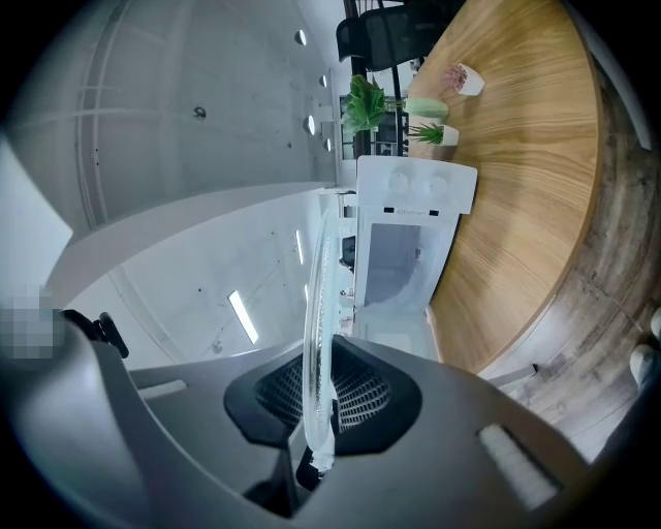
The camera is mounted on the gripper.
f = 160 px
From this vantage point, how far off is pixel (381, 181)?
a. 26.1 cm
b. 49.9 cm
a
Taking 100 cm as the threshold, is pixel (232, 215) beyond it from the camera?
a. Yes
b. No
a
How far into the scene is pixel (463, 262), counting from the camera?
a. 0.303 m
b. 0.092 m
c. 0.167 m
a
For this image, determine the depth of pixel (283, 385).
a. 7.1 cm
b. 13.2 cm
a
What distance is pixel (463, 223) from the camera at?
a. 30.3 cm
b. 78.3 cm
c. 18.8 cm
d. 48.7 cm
a
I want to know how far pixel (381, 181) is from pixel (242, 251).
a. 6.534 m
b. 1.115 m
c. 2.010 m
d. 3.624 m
d
